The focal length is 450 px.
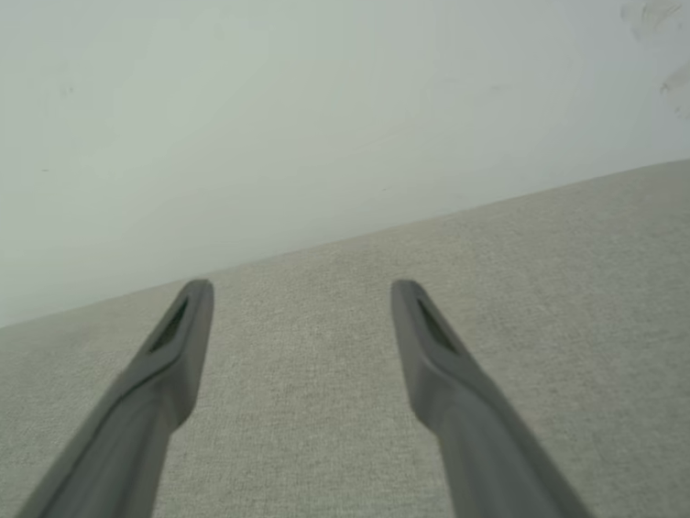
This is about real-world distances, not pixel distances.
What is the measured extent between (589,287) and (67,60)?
26.12 inches

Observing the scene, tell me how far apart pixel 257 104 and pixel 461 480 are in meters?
0.59

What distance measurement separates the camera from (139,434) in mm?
69

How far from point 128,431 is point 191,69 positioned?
1.967 feet

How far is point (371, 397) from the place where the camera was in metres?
0.27

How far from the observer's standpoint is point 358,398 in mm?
277

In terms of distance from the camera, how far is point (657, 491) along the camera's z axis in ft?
0.64

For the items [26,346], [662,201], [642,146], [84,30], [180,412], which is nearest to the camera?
[180,412]

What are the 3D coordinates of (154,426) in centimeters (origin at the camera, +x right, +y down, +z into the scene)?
(-3.3, 2.9, 7.3)

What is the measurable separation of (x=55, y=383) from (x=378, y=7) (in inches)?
21.18

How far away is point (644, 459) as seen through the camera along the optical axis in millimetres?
209

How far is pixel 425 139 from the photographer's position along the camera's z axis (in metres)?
0.61

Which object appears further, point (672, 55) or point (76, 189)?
point (76, 189)

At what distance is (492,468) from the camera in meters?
0.07

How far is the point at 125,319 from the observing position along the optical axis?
18.19 inches

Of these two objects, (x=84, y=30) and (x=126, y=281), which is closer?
(x=84, y=30)

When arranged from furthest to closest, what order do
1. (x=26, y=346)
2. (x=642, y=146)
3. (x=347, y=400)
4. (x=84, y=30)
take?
(x=642, y=146)
(x=84, y=30)
(x=26, y=346)
(x=347, y=400)

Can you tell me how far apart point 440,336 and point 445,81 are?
55.2cm

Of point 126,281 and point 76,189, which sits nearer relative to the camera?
point 76,189

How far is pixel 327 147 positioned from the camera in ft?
2.03

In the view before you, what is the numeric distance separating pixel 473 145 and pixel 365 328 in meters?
0.38

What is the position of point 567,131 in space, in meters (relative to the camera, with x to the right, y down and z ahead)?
(0.283, -0.163, 0.603)

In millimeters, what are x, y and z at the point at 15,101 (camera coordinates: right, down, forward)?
(-477, -230, 595)
